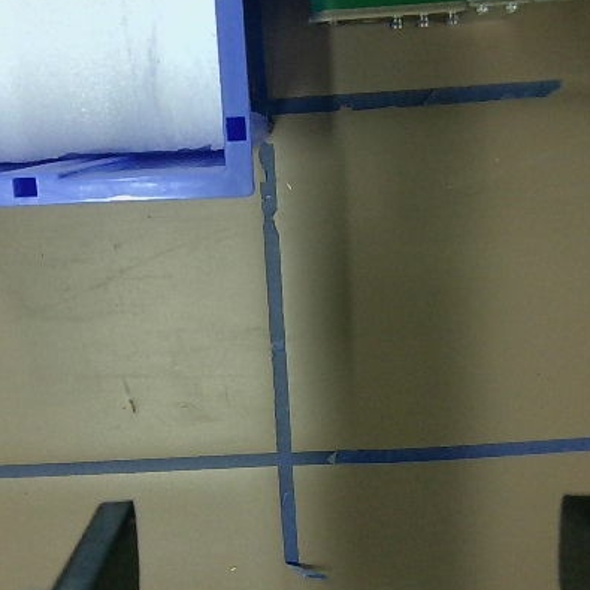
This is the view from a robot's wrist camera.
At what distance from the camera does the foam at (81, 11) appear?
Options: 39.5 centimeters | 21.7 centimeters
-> 39.5 centimeters
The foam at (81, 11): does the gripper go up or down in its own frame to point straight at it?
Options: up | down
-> up
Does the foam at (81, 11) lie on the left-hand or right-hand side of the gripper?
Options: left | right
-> left
